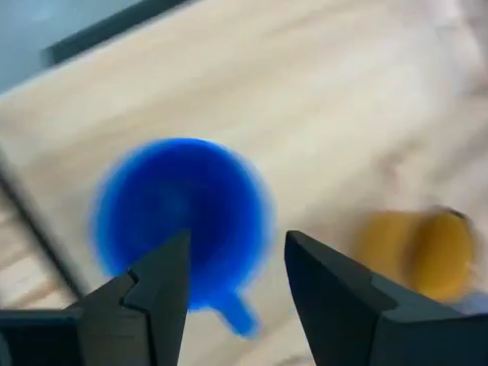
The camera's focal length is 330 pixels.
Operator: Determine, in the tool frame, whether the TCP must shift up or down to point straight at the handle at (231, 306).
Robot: Down.
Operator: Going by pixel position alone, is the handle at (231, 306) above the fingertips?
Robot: No.
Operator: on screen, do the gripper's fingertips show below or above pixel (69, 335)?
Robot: Above.
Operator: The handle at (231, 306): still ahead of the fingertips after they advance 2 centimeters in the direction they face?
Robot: Yes.
